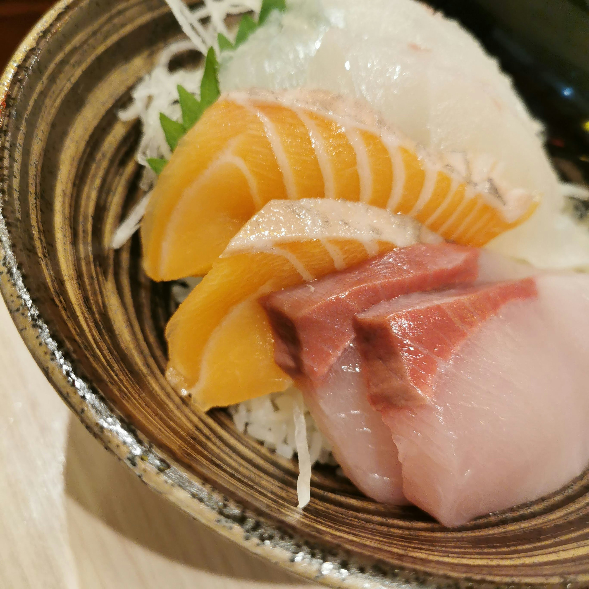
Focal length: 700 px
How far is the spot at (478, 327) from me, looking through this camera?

It's roughly 11.6 cm from the lens.

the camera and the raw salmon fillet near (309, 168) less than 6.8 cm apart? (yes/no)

no

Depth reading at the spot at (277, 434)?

I'd estimate 12.7 cm.

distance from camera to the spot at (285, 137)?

It's about 11.6 cm away.

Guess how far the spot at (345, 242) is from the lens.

Roughly 11.7 cm.

